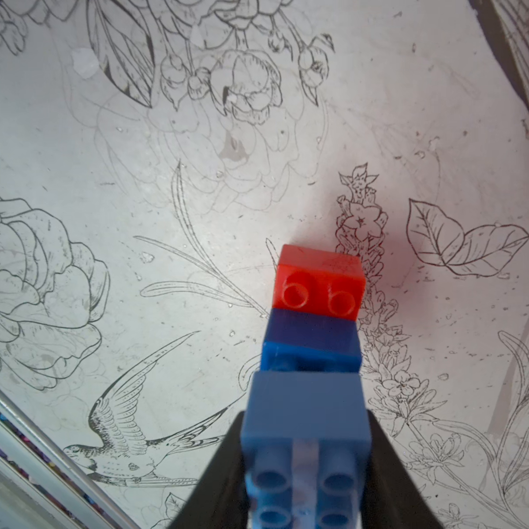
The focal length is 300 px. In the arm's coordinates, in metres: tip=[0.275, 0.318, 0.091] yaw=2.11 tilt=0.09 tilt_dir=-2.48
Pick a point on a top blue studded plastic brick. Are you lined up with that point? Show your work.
Top blue studded plastic brick: at (307, 412)
Where the gripper would land: (306, 429)
Gap right in the picture ~ 0.000 m
Gap up in the picture ~ 0.020 m
Picture right, in the arm's axes = (cos(yaw), sin(yaw)) = (cos(2.11), sin(2.11)) = (-0.513, 0.858)
Picture up, in the arm's axes = (-sin(yaw), cos(yaw)) = (-0.858, -0.513)
Move = gap right * picture right + gap up * picture up = 0.000 * (-0.513, 0.858) + 0.020 * (-0.858, -0.513) = (-0.017, -0.010) m
Goal = tip + move = (0.275, 0.318) + (-0.017, -0.010) = (0.258, 0.308) m
Length of the move = sqrt((-0.017)**2 + (-0.010)**2) = 0.01972 m
Lined up (within 0.02 m)? 0.01972 < 0.02, so yes
